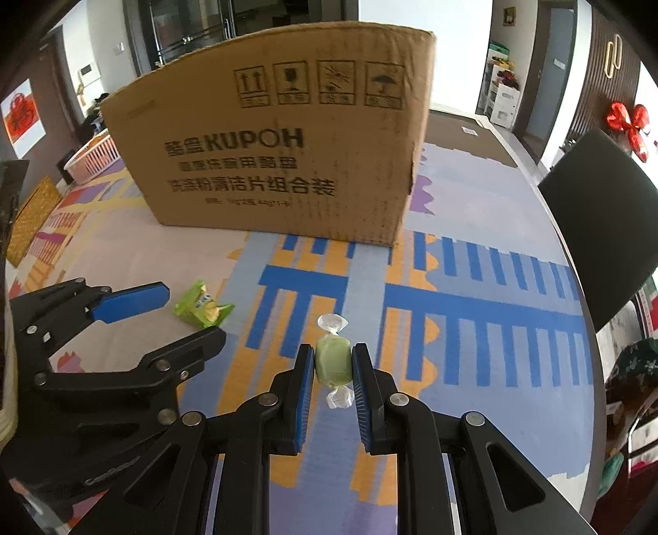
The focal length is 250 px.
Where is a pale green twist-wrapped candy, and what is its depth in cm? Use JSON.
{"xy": [333, 362], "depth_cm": 11.7}
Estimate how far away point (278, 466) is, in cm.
11.0
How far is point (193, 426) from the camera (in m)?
0.060
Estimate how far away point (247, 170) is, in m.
0.144
